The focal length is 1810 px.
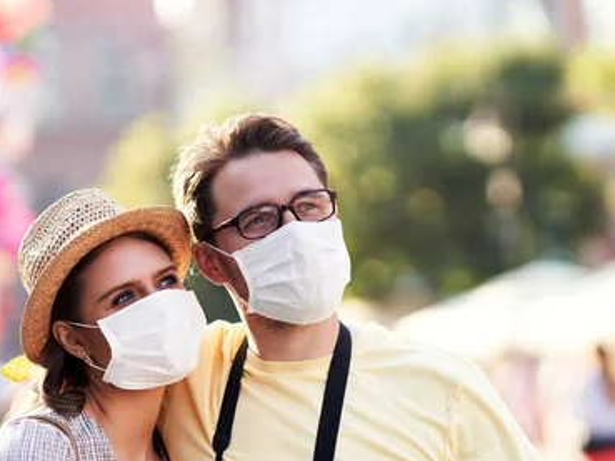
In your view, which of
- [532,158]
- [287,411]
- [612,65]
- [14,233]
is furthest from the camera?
[532,158]

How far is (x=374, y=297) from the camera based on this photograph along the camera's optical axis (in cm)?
5116

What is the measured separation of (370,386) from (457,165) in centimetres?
4542

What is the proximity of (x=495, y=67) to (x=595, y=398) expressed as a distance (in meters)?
35.0

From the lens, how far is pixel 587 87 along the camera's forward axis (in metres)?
32.5

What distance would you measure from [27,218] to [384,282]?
30.1 meters

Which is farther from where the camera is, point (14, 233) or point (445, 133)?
point (445, 133)

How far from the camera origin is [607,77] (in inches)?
1256

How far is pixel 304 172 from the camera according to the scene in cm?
442

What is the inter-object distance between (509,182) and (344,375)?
146 feet

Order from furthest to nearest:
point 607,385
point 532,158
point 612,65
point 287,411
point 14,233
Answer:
point 532,158 → point 612,65 → point 14,233 → point 607,385 → point 287,411

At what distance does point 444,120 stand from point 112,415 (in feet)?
150

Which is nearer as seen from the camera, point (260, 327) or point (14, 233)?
point (260, 327)

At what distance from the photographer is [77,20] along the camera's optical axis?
67203 millimetres

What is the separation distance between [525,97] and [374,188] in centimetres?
496

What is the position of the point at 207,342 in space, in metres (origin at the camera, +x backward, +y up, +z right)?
(-4.69, -0.29, -0.26)

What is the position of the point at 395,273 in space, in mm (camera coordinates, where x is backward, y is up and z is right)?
(-50434, -1210, 2467)

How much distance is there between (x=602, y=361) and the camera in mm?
14525

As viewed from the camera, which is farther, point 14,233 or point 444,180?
point 444,180

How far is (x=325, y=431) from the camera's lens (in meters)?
4.12

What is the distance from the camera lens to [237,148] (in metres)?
4.47

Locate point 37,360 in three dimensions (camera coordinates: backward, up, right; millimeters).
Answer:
(-4522, -324, -673)

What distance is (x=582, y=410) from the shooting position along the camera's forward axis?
562 inches
